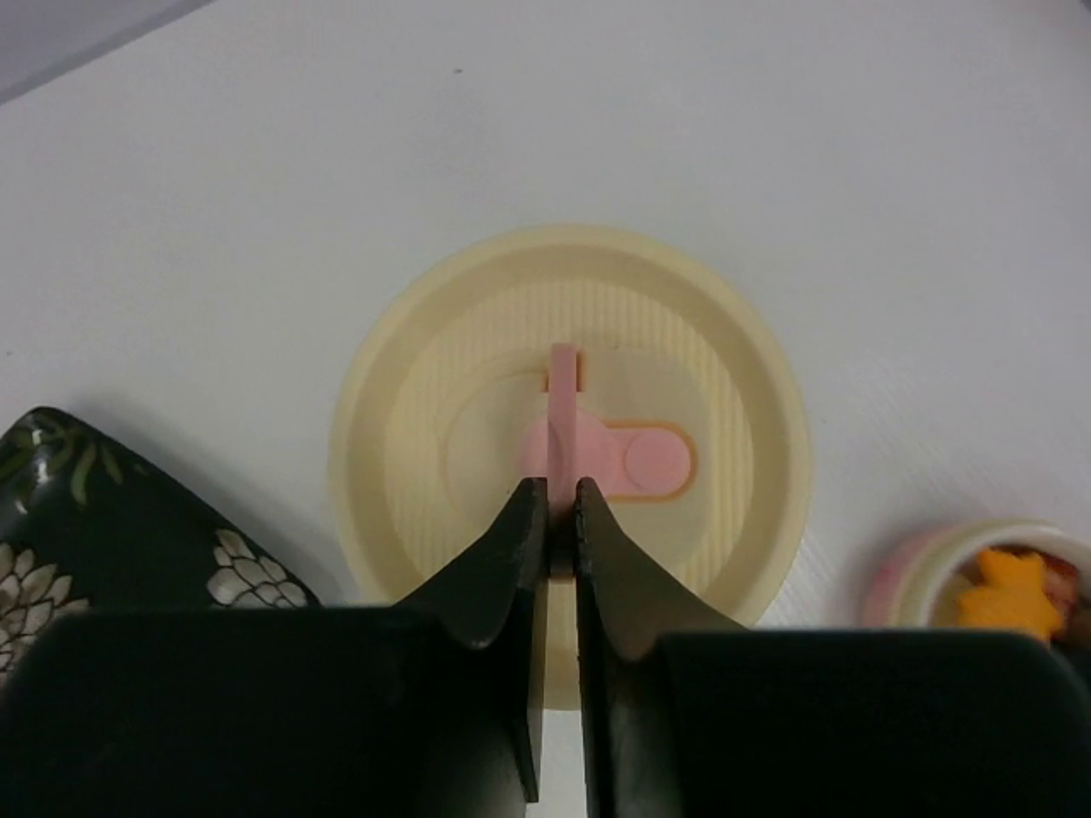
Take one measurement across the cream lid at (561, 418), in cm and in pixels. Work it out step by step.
Actual span ≈ 11.0 cm
Edges: (339, 404), (806, 434)
Span in the image = sqrt((806 - 339)^2 + (434 - 404)^2) = 468 px
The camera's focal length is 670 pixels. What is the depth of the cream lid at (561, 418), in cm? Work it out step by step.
Depth = focal length * actual span / span in the image = 670 * 11.0 / 468 = 15.7 cm
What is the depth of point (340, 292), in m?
0.366
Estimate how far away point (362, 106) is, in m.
0.391
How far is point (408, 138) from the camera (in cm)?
38.5
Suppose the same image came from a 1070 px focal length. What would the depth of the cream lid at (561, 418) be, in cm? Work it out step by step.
Depth = focal length * actual span / span in the image = 1070 * 11.0 / 468 = 25.1 cm
